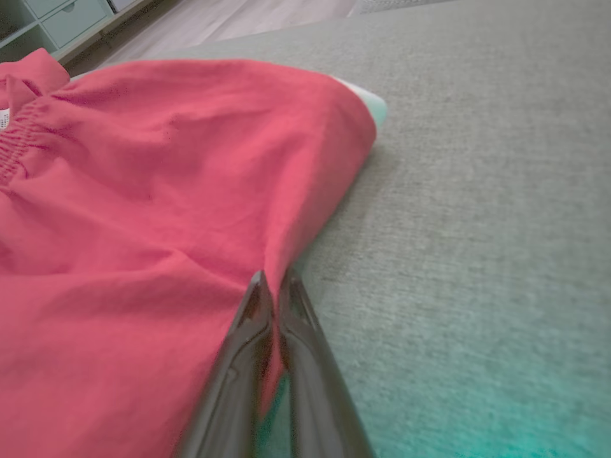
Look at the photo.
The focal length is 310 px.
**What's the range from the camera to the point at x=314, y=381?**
2.4 in or so.

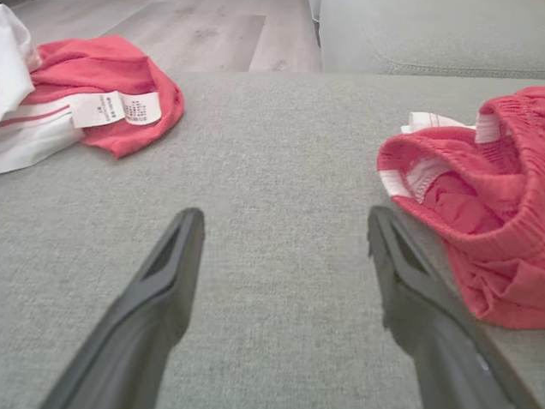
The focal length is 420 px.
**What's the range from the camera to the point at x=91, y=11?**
90.6 in or so.

